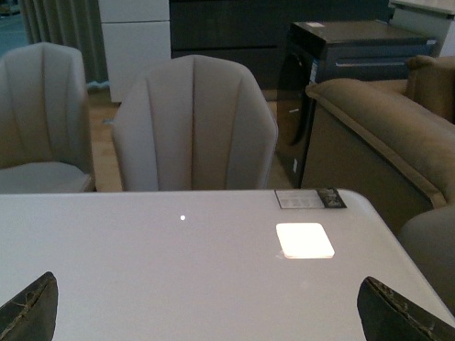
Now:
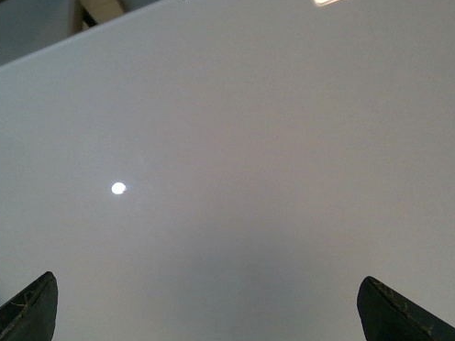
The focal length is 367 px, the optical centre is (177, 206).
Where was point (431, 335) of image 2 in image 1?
on the gripper
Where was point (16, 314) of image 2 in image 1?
on the gripper
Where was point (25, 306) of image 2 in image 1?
on the gripper
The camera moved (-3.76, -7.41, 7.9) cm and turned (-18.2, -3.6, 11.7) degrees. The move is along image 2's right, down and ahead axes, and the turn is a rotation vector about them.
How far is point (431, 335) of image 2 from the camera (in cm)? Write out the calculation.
Same point in image 1: it moves with the camera, so can't triangulate
Depth: about 7.5 cm
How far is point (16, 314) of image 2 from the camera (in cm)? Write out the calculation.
Same point in image 1: it moves with the camera, so can't triangulate
Depth: about 8.1 cm
